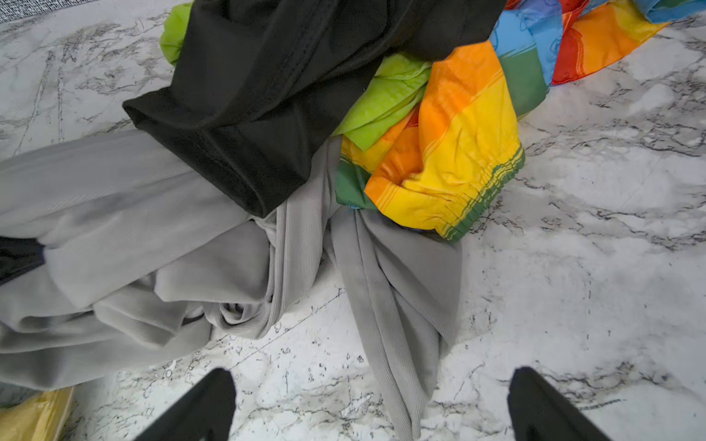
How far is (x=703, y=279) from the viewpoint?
190 mm

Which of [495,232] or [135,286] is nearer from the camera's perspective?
[135,286]

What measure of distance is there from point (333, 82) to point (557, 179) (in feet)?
0.616

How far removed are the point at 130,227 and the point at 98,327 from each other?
0.072 metres

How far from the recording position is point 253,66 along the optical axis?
0.494 ft

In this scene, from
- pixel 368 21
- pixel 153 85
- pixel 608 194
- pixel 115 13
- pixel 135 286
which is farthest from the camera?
pixel 115 13

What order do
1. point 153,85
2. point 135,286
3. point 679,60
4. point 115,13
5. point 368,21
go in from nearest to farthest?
point 368,21 < point 135,286 < point 679,60 < point 153,85 < point 115,13

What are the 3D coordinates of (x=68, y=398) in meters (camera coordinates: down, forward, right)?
(0.118, 0.239, -0.200)

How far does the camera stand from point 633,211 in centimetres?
21.4

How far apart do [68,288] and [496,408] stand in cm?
25.4

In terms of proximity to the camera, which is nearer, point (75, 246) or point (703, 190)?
point (75, 246)

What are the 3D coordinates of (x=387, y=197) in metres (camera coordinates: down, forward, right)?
(-0.016, 0.216, 0.025)

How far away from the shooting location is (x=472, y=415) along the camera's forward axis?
0.198 m

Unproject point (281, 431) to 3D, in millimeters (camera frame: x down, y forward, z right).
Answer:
(135, 223, -48)

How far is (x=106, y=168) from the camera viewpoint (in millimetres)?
177

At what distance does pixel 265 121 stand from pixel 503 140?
0.511 ft

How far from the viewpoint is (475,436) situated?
0.194 meters

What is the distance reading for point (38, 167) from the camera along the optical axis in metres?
0.170

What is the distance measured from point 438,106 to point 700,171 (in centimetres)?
20.0

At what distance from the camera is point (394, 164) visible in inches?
9.42

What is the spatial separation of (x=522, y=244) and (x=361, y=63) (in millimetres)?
166

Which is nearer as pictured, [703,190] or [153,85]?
[703,190]

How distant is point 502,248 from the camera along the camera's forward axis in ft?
0.746
